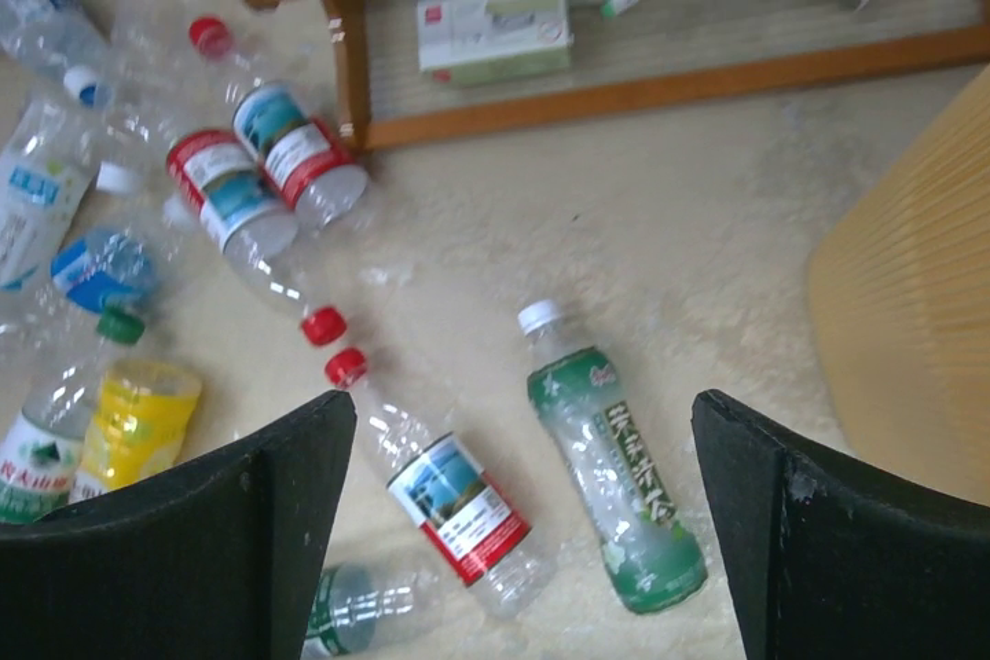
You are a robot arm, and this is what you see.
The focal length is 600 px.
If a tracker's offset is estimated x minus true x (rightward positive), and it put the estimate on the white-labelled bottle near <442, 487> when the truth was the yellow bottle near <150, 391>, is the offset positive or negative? Positive.
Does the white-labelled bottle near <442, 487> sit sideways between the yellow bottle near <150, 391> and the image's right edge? Yes.
